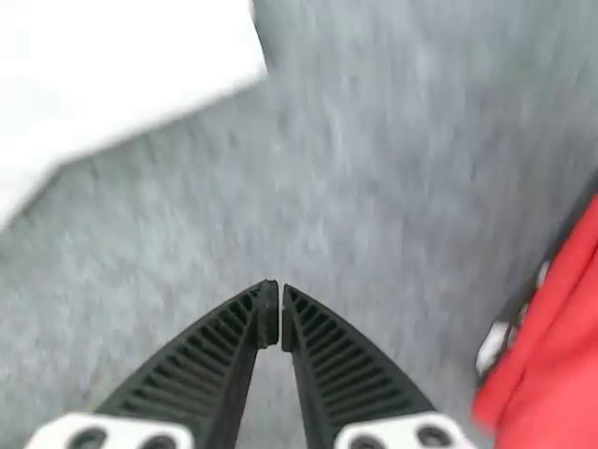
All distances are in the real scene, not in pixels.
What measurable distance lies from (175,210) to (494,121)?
159 mm

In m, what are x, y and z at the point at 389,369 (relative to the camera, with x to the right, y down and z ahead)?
(0.018, 0.032, 0.094)

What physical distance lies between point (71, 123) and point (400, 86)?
0.489ft

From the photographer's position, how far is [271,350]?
0.224 metres

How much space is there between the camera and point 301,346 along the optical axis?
0.104 meters

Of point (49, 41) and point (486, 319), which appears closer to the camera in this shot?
point (49, 41)

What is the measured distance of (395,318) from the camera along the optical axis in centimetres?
22.5

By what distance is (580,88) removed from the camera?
20.3 cm

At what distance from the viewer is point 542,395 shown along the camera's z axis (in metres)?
0.194

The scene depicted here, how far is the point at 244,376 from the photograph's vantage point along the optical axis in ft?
0.351

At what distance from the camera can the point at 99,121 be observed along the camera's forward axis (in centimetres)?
18.8

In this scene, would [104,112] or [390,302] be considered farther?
[390,302]

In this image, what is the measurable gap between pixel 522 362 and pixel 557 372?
19mm

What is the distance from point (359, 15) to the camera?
18.6 centimetres

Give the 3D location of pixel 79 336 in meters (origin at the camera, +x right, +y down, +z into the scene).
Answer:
(-0.115, 0.056, 0.213)

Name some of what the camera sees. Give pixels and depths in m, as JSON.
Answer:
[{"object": "red shirt", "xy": [551, 355], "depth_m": 0.197}]

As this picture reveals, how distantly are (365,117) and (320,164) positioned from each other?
0.030 meters

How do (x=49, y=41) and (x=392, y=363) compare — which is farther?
(x=49, y=41)
